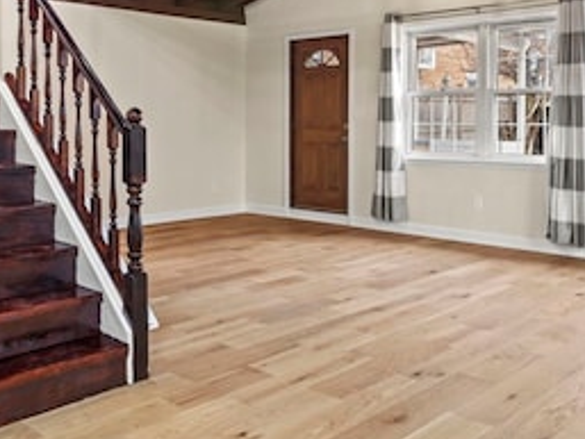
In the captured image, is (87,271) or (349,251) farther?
(349,251)

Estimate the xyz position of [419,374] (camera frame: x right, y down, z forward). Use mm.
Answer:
(561, 670, 3083)

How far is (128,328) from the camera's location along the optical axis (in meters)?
2.98

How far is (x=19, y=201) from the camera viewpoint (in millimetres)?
3413

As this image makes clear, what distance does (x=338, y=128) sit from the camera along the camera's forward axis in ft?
23.8

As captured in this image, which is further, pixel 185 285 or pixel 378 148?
pixel 378 148

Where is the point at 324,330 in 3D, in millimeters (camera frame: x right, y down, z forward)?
(167, 576, 3667)

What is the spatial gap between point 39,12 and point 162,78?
3.38m

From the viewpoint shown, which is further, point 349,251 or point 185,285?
point 349,251

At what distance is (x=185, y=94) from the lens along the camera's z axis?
7.43 metres

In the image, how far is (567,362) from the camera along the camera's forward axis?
3.25 metres

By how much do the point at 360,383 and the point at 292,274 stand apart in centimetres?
203

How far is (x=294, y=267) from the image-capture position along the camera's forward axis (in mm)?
5188

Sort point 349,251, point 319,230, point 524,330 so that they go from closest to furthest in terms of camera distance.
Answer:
1. point 524,330
2. point 349,251
3. point 319,230

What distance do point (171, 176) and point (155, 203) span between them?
36cm

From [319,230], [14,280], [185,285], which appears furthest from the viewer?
[319,230]

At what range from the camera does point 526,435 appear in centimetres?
252

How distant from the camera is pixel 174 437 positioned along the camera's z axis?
2475 mm

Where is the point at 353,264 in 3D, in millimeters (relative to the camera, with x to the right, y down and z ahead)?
(471, 331, 5282)

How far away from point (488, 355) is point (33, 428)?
6.69ft

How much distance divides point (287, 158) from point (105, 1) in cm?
262

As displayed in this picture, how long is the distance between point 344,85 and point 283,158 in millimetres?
1173

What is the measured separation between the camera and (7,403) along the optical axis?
2537mm
